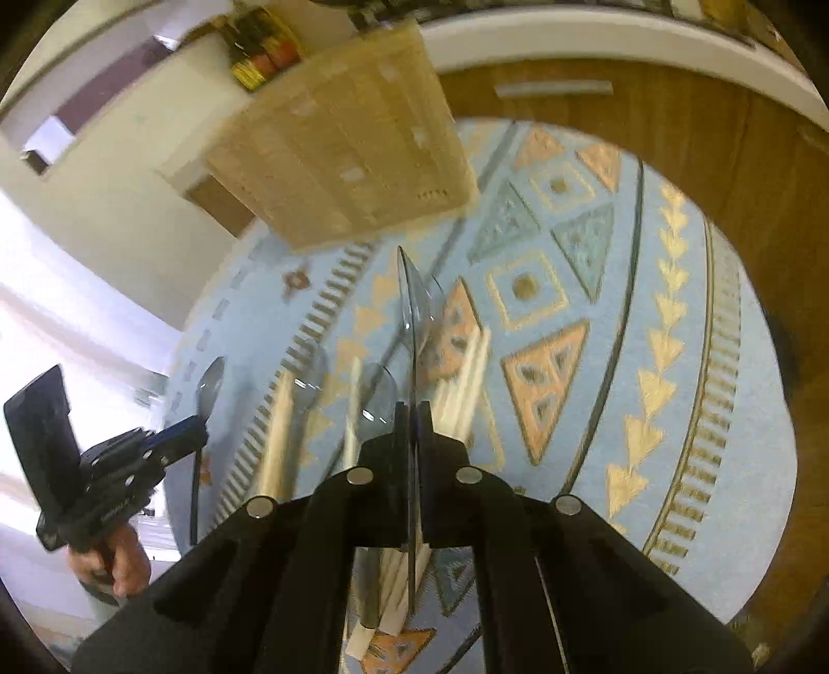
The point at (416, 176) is 47mm above the work surface.
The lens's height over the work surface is 176mm.
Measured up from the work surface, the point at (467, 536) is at 98mm.
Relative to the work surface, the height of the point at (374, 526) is 106mm.
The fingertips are 53mm off the work surface.
